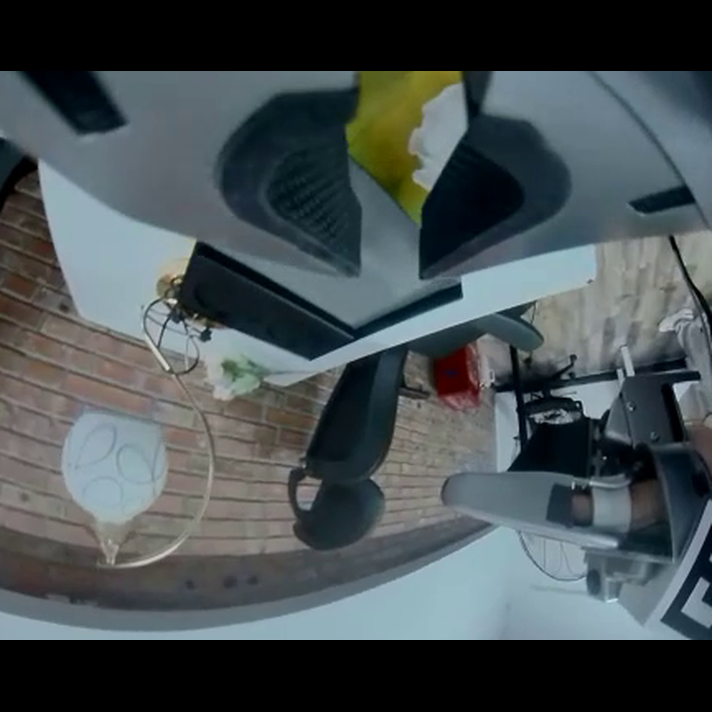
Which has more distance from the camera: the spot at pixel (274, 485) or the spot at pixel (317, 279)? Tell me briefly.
The spot at pixel (274, 485) sits farther back.

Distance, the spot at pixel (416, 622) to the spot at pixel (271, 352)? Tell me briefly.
Straight line: 49.7 inches.

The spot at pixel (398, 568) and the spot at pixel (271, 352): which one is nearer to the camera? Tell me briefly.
The spot at pixel (271, 352), I think.

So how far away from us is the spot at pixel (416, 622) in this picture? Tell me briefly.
Roughly 27.5 inches from the viewpoint.

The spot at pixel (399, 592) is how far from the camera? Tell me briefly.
Maybe 27.7 inches.

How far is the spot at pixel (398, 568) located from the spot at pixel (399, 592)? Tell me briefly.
Approximately 5.2 inches.

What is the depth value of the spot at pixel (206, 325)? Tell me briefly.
Its depth is about 16.4 inches.

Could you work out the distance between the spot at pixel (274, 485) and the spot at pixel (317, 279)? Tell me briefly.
They're about 27.0 inches apart.

